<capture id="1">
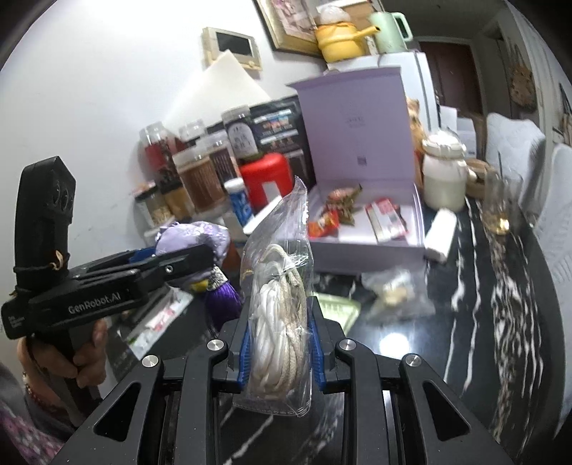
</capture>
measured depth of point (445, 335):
18.3 cm
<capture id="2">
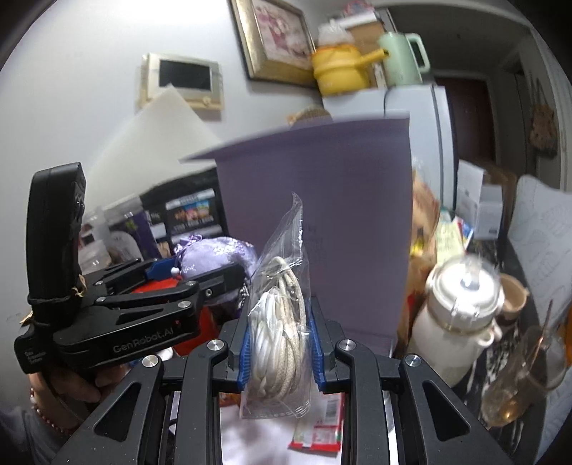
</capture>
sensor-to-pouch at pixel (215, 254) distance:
16.5 cm
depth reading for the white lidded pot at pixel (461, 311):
13.3 cm
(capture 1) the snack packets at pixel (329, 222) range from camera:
38.3 cm
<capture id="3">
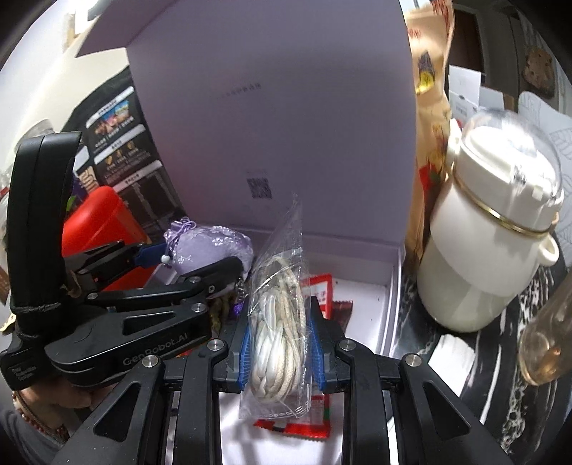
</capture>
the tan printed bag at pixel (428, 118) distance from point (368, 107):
3.8 cm
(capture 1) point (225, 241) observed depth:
16.8 cm
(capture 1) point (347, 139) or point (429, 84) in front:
point (347, 139)
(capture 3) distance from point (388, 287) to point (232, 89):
19.4 cm
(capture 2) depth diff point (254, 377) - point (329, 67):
-54.1 cm
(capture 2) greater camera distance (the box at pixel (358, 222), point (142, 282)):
the box at pixel (358, 222)
